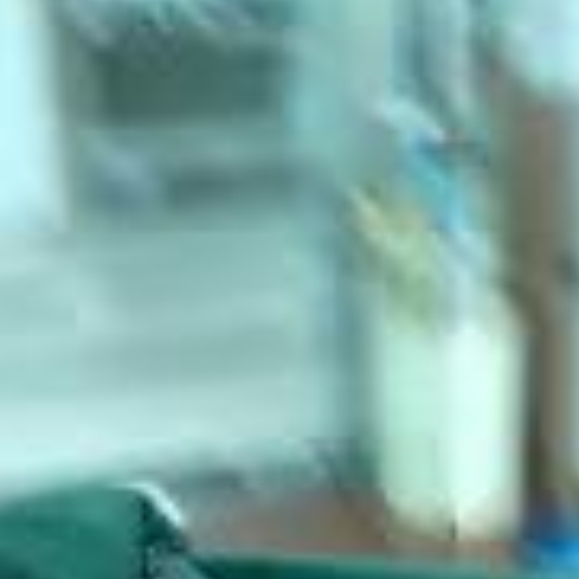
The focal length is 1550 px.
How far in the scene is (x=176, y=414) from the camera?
1.712 metres

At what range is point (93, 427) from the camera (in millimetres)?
1692

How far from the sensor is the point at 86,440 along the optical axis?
1689mm

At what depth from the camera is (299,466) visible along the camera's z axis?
5.710 feet
